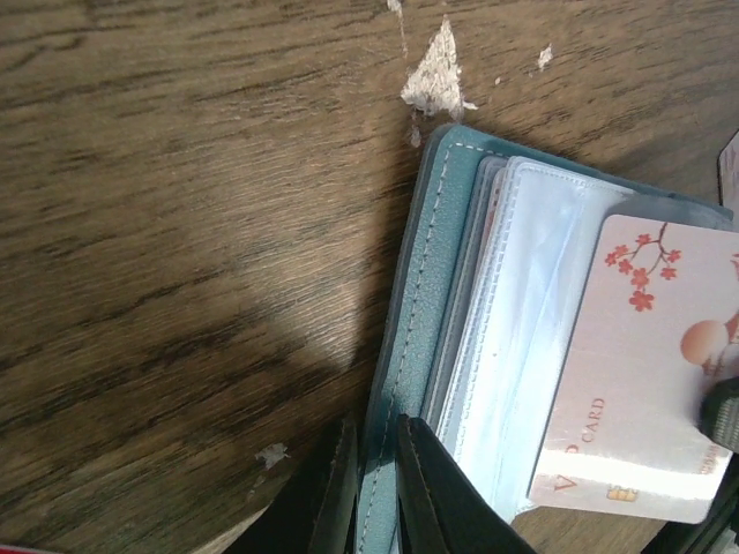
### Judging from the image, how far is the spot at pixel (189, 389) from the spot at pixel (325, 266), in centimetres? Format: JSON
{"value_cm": 3.1}

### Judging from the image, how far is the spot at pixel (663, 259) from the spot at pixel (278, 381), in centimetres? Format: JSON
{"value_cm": 9.2}

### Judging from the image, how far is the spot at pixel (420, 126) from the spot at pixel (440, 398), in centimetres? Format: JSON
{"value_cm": 5.5}

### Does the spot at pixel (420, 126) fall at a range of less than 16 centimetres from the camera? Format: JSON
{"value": true}

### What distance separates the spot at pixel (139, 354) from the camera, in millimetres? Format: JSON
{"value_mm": 69}

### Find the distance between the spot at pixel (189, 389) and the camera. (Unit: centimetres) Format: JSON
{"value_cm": 7.5}

